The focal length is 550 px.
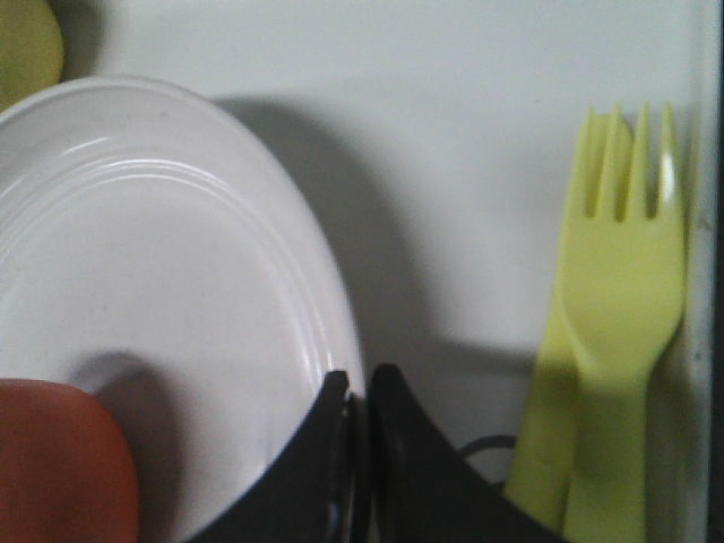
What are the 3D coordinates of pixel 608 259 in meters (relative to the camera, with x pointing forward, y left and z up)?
(0.106, -0.046, 0.000)

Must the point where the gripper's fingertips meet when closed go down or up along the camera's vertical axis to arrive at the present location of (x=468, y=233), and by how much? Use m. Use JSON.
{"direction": "up", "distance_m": 0.038}

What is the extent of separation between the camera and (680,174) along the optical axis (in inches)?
4.37

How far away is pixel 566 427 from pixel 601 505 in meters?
0.014

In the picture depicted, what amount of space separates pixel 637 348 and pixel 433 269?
48 mm

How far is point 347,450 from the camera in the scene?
0.270 ft

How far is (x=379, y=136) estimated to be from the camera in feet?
0.499

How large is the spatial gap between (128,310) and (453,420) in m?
0.099

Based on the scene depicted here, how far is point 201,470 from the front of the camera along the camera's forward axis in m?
0.142

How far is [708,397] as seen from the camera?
0.100 m

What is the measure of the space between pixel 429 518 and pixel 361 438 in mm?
39

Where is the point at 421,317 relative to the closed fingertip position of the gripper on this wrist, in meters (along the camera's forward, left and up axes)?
(0.013, -0.012, 0.018)

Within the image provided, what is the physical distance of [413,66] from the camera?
6.06 inches

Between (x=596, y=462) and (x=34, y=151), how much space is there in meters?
0.175

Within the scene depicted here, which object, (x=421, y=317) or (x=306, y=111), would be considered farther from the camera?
(x=306, y=111)

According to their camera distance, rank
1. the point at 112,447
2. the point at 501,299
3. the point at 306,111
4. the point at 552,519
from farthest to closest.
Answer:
the point at 306,111 → the point at 112,447 → the point at 501,299 → the point at 552,519

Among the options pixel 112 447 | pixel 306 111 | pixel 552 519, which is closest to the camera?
pixel 552 519

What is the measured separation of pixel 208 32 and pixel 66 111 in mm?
62

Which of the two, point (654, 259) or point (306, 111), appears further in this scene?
point (306, 111)

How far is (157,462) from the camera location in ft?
0.481

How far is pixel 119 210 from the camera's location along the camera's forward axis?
0.555ft

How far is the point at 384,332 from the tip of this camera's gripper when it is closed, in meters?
0.022

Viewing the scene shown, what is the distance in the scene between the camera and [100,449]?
0.139 meters

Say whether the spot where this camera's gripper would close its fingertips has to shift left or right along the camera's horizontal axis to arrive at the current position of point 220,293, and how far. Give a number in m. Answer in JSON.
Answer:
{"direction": "left", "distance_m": 0.040}

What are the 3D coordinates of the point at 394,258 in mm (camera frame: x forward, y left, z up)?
(138, -7, 0)

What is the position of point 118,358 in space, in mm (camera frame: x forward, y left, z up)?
(160, 71, -28)
